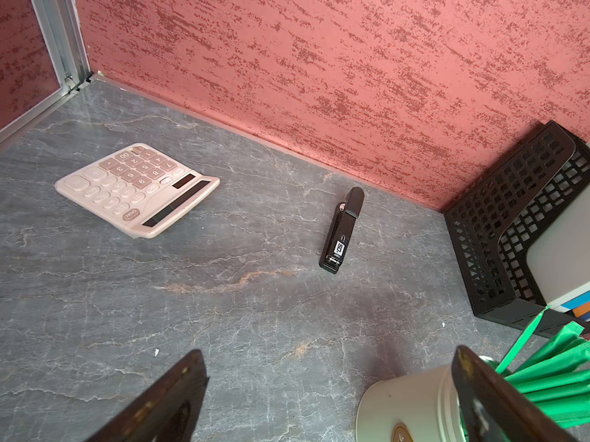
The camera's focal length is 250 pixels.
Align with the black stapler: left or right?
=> Right, as far as I can tell.
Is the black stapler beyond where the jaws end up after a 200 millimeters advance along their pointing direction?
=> Yes
